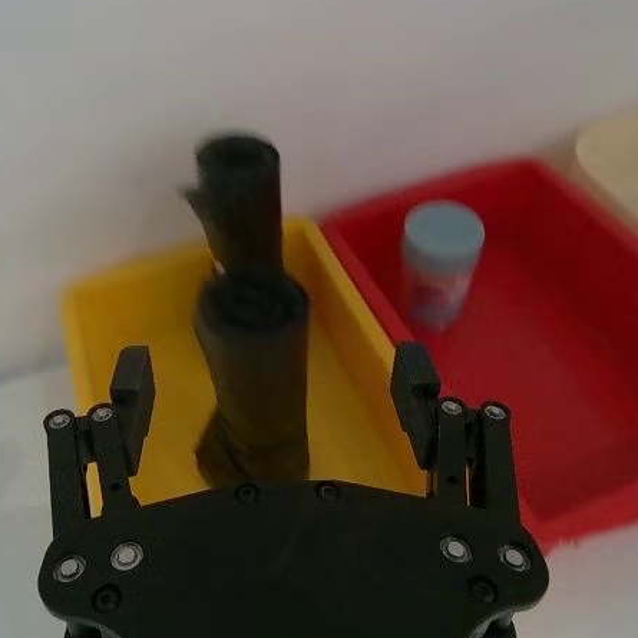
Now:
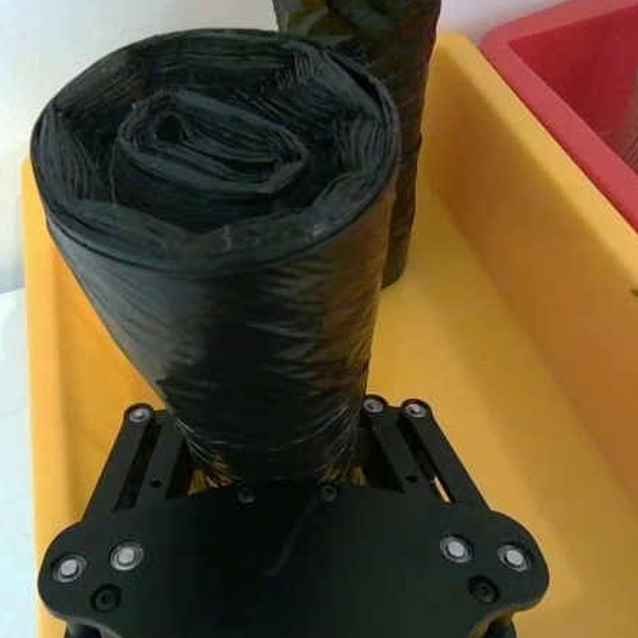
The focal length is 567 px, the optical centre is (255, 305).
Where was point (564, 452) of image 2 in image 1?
[372, 460]
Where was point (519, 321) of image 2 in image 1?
[352, 386]
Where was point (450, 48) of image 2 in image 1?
[304, 228]
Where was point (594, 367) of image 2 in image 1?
[380, 410]
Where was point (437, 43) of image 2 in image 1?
[298, 226]
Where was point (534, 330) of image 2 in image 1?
[358, 391]
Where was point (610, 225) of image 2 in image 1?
[375, 336]
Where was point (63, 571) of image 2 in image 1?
on the gripper
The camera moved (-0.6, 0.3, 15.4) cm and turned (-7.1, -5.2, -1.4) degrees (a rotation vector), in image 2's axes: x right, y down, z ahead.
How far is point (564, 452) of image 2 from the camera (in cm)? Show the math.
In image 1: (372, 460)
Lens distortion: small
Corrected for the turn = (372, 460) rotated by (7.1, 5.2, 1.4) degrees = (420, 393)
Parallax in x = 420 - 564 = -144 px
Pixels from centre = 420 - 255 = 165 px
Depth = (focal length * move right - pixels from centre * move ahead) / parallax = (567 * (-0.6) - 165 * 15.4) / (-144) = (-340.2 - 2541) / (-144) = -2881.2 / (-144) = 20.0 cm
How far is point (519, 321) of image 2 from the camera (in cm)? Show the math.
In image 1: (352, 386)
Lens distortion: small
Corrected for the turn = (352, 386) rotated by (7.1, 5.2, 1.4) degrees = (404, 319)
Parallax in x = 404 - 519 = -115 px
Pixels from centre = 404 - 255 = 149 px
Depth = (focal length * move right - pixels from centre * move ahead) / parallax = (567 * (-0.6) - 149 * 15.4) / (-115) = (-340.2 - 2294.6) / (-115) = -2634.8 / (-115) = 22.9 cm
